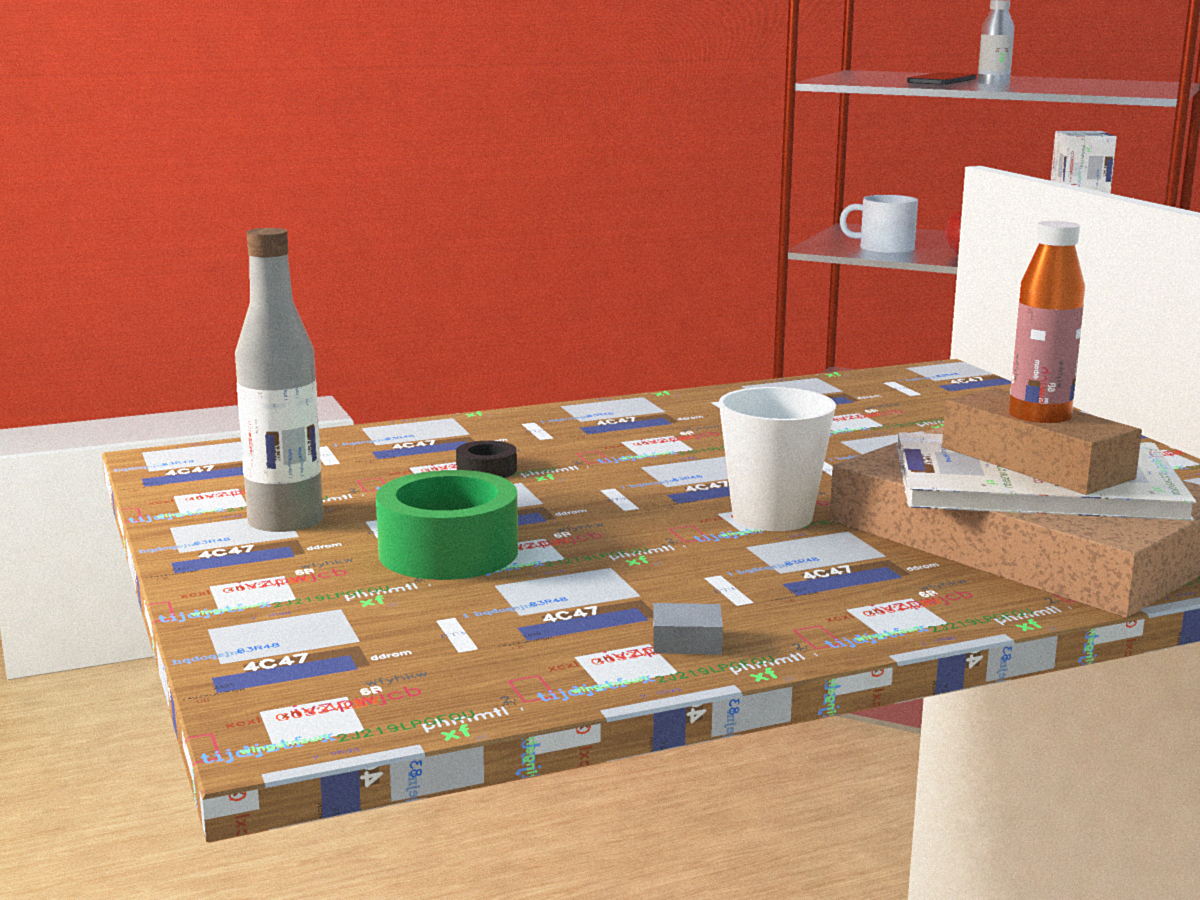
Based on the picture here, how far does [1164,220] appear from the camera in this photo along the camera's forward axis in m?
1.37

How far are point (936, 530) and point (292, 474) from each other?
49.3cm

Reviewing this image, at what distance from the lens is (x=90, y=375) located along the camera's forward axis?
3.28m

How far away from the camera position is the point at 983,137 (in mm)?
3878

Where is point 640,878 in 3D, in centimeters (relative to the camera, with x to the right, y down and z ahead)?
(5.9, 62.6, 221.6)

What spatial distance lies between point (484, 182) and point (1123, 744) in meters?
2.29

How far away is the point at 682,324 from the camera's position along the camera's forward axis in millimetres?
3739

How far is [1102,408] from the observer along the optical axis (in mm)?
1481

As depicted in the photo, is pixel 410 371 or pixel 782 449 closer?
pixel 782 449

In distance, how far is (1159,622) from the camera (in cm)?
105.0

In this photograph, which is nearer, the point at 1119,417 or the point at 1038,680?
the point at 1119,417

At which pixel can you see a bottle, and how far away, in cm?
[277,396], 115.2 cm

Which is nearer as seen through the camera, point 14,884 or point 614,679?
point 614,679

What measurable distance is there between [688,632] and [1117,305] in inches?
27.02

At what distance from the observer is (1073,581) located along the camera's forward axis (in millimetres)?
1062

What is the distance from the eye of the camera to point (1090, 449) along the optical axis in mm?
1079

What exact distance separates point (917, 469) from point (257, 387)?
0.50 m

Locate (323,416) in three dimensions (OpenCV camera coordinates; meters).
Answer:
(-0.532, -0.064, 2.918)
